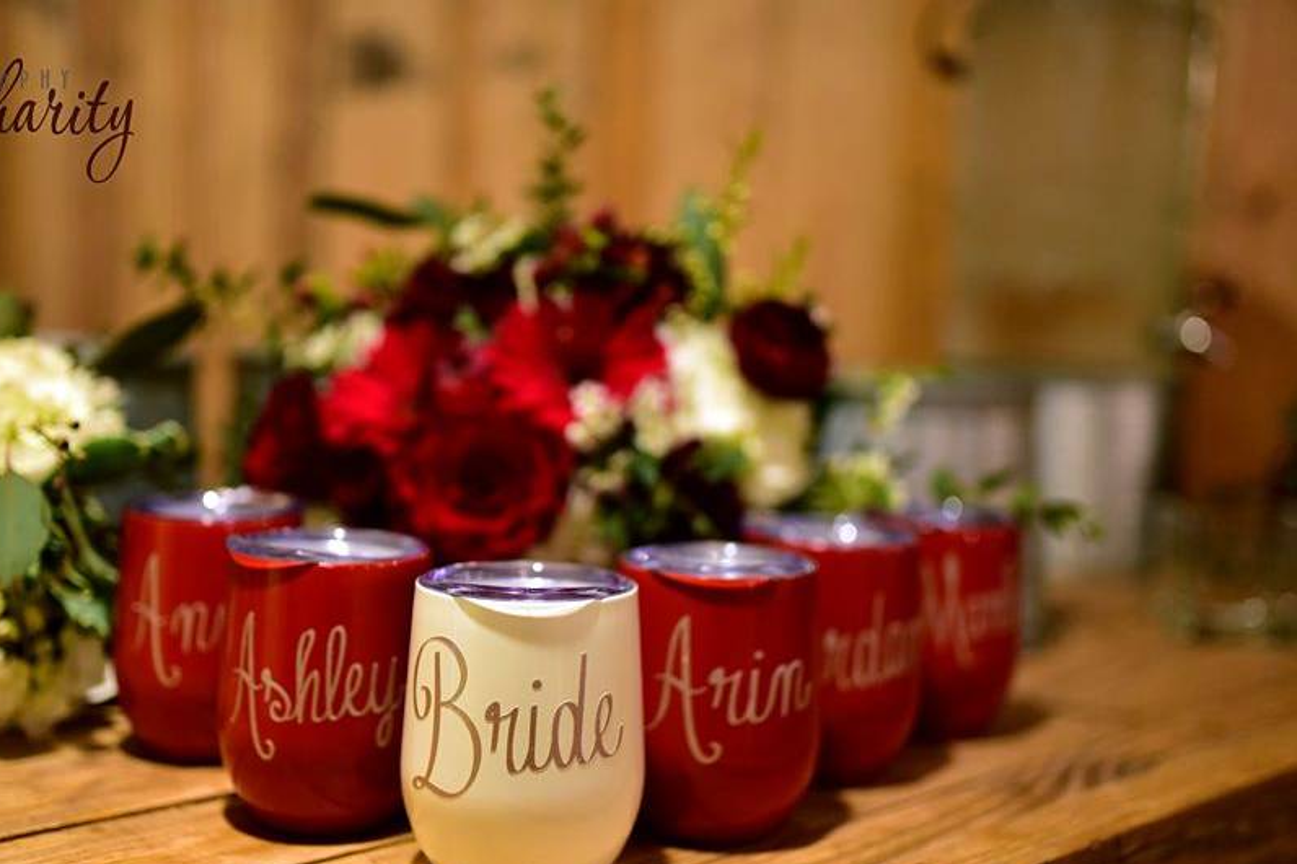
Input: The tumbler lid at (527, 581) — real length (centimeters)? Leave out the unit.
Output: 7.9
Input: Please report the distance between the lens and the floral arrangement at (551, 377). I need it in centimeters. Leave out the unit.
Output: 95.2
Input: The red tumbler at (316, 675) — real length (centimeters)? Leave out the unit.
Output: 11.2
